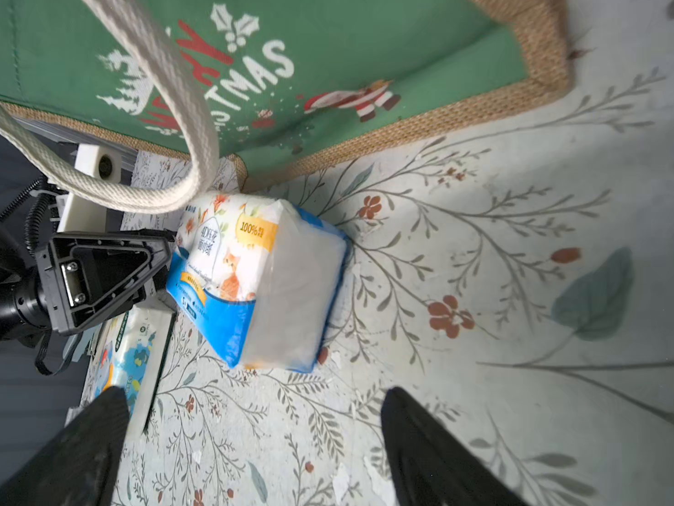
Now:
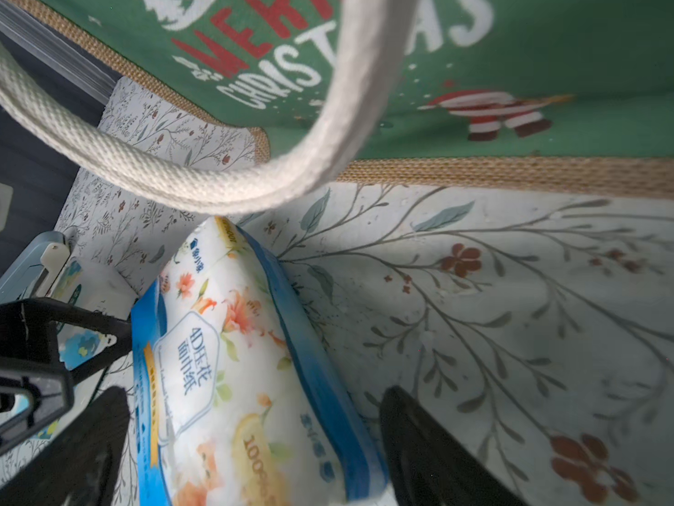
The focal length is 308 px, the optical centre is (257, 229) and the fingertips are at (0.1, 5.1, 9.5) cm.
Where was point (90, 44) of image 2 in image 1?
[100, 132]
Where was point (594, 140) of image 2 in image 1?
[426, 99]
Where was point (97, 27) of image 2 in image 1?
[99, 123]
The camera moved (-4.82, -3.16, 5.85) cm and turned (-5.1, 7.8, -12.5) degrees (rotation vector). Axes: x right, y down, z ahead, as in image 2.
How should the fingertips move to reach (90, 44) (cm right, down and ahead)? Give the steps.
Same point in image 1: (100, 132)
Lens distortion: small
Without the rotation = (100, 132) rotated by (5.1, -7.8, 12.5) degrees = (67, 51)
Shift in x = 67 - 90 = -23 px
Pixels from centre = 67 - 257 = -190 px
Depth = (focal length * move right - pixels from centre * move ahead) / shift = (308 * (-4.82) - (-190) * 5.85) / (-23) = (-1484.56 - (-1111.5)) / (-23) = -373.06 / (-23) = 16.2 cm
Right of the camera ≈ -8.8 cm
Down from the camera ≈ -9.1 cm
Offset = (right, down, depth) - fingertips = (-8.8, -9.1, 16.2) - (0.1, 5.1, 9.5) = (-8.9, -14.2, 6.7) cm
If I closed now, would that point be between the fingertips? no
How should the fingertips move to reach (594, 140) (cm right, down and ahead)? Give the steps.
Same point in image 1: (426, 99)
Lens distortion: small
Without the rotation = (426, 99) rotated by (5.1, -7.8, 12.5) degrees = (406, 111)
Shift in x = 406 - 594 = -188 px
Pixels from centre = 406 - 257 = 149 px
Depth = (focal length * move right - pixels from centre * move ahead) / shift = (308 * (-4.82) - 149 * 5.85) / (-188) = (-1484.56 - 871.65) / (-188) = -2356.21 / (-188) = 12.5 cm
Right of the camera ≈ 13.8 cm
Down from the camera ≈ -3.4 cm
Offset = (right, down, depth) - fingertips = (13.8, -3.4, 12.5) - (0.1, 5.1, 9.5) = (13.7, -8.5, 3.0) cm
If I closed now, would that point be between the fingertips? no
